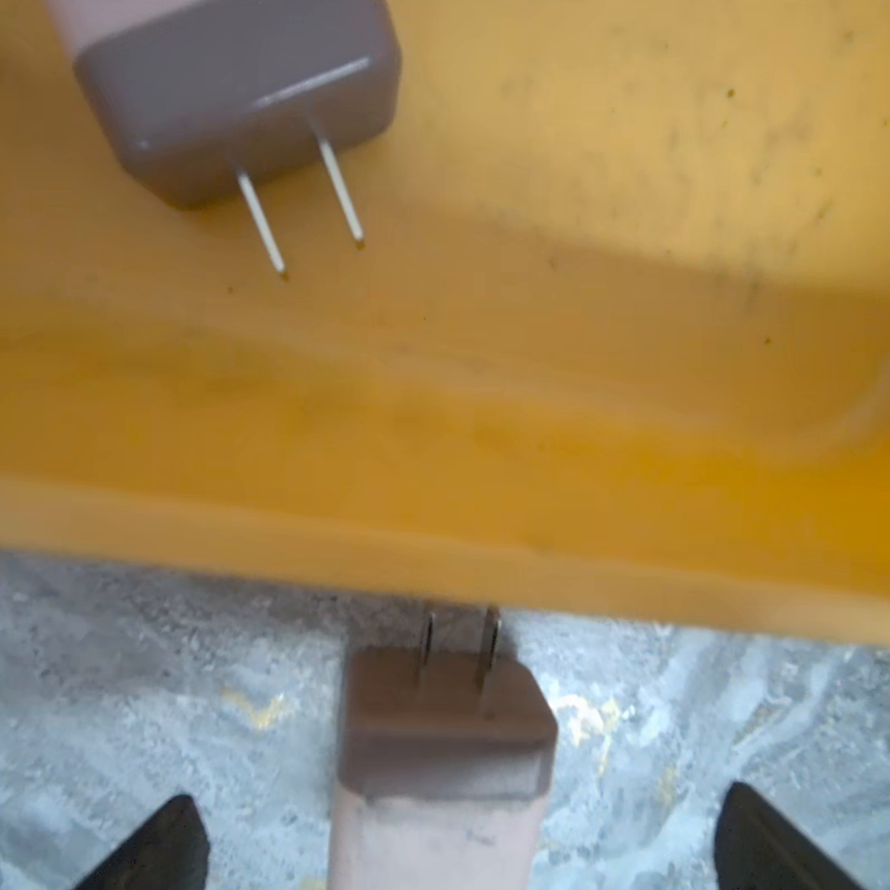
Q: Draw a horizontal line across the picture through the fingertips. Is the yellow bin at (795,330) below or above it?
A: above
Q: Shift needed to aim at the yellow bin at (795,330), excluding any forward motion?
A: 7.0 centimetres to the right / 6.2 centimetres up
